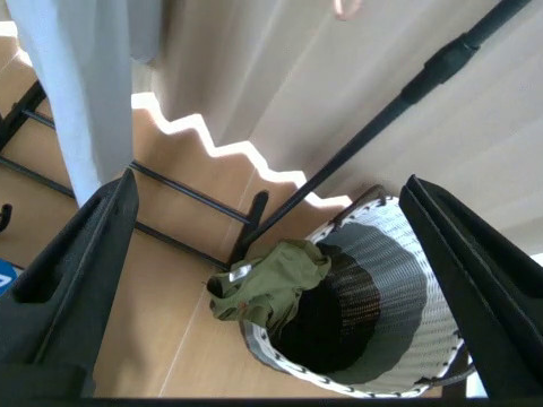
Q1. In three-dimensional space, how far apart are the point at (406,339) and the point at (143,356)? Roughly is fine.
A1. About 0.63 m.

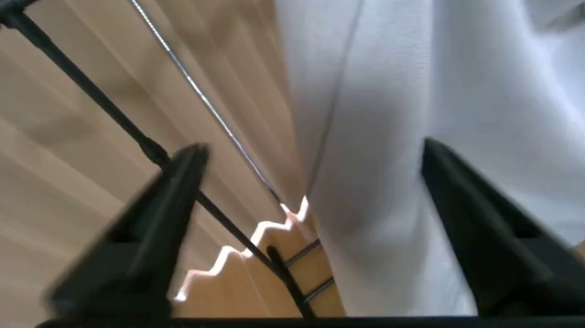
Q2. In three-dimensional space, how far apart are the point at (250,203) and the point at (275,300)? Roughly is fine.
A2. About 0.38 m.

